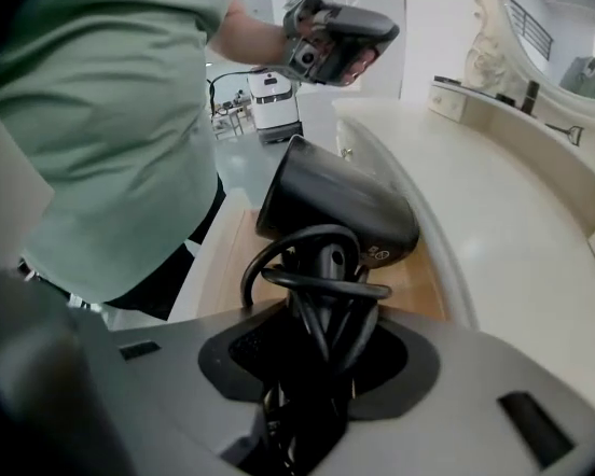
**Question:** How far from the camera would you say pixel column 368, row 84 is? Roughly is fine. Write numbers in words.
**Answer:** sixty-two centimetres

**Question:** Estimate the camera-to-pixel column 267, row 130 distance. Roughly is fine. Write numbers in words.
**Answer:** two hundred centimetres

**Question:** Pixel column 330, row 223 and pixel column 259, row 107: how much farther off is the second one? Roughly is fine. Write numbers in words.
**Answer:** one hundred sixty-nine centimetres

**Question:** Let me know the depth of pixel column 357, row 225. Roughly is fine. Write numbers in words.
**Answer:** ten centimetres

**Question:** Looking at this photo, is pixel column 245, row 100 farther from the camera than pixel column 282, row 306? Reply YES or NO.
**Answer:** YES

